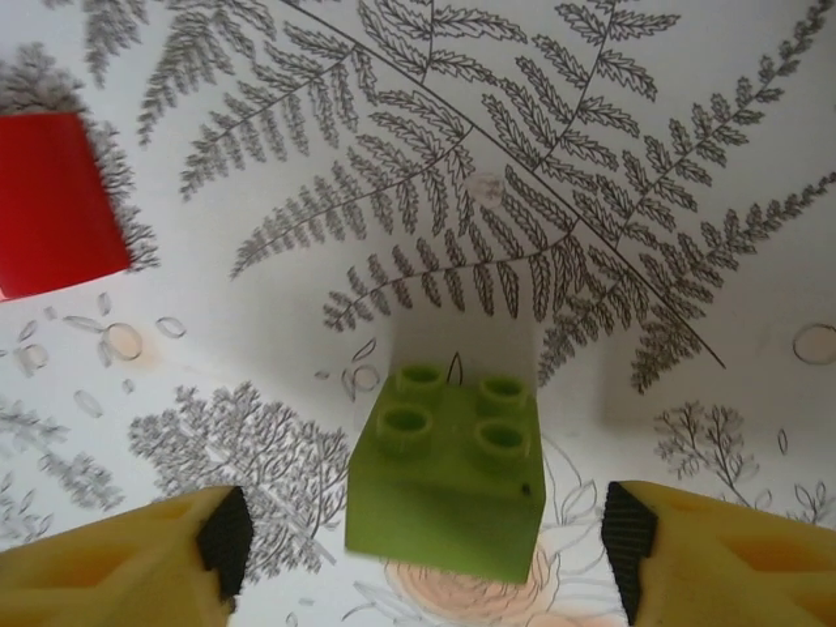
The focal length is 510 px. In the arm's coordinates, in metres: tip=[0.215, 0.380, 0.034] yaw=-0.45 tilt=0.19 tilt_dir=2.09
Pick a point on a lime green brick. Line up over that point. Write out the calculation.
Lime green brick: at (447, 487)
Spot straight below the gripper: (428, 507)
Offset right in the picture ≈ 0.005 m
Offset up in the picture ≈ 0.012 m
Picture right, in the arm's axes = (cos(yaw), sin(yaw)) = (cos(-0.45), sin(-0.45)) = (0.900, -0.435)
Picture up, in the arm's axes = (-sin(yaw), cos(yaw)) = (0.435, 0.900)
Move = offset right × picture right + offset up × picture up = 0.005 × (0.900, -0.435) + 0.012 × (0.435, 0.900) = (0.010, 0.009) m
Target = tip + move = (0.215, 0.380) + (0.010, 0.009) = (0.225, 0.389) m
Distance to move = √(0.010² + 0.009²) = 0.013 m
Already lined up (within 0.02 m)? 0.013 < 0.02, so yes
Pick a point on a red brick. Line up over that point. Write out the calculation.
Red brick: at (52, 201)
Spot straight below the gripper: (428, 507)
Offset right in the picture ≈ -0.073 m
Offset up in the picture ≈ 0.054 m
Picture right, in the arm's axes = (cos(yaw), sin(yaw)) = (cos(-0.45), sin(-0.45)) = (0.900, -0.435)
Picture up, in the arm's axes = (-sin(yaw), cos(yaw)) = (0.435, 0.900)
Move = offset right × picture right + offset up × picture up = -0.073 × (0.900, -0.435) + 0.054 × (0.435, 0.900) = (-0.042, 0.080) m
Target = tip + move = (0.215, 0.380) + (-0.042, 0.080) = (0.173, 0.460) m
Distance to move = √((-0.042)² + 0.080²) = 0.090 m
Already lined up (within 0.02 m)? 0.090 ≥ 0.02, so no
